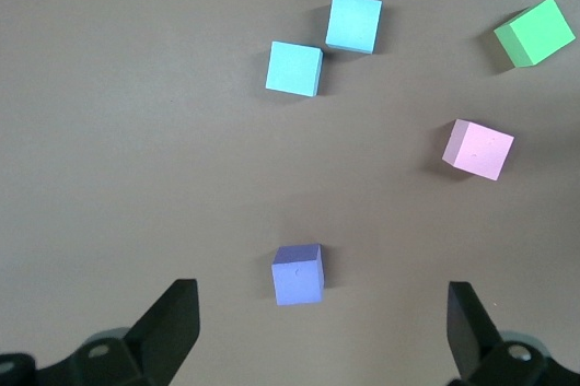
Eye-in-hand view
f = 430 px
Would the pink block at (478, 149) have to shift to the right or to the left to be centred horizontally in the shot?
left

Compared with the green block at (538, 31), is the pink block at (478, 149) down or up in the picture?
down

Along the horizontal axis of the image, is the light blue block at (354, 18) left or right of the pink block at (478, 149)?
left

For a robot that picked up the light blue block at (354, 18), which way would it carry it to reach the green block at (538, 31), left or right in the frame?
right

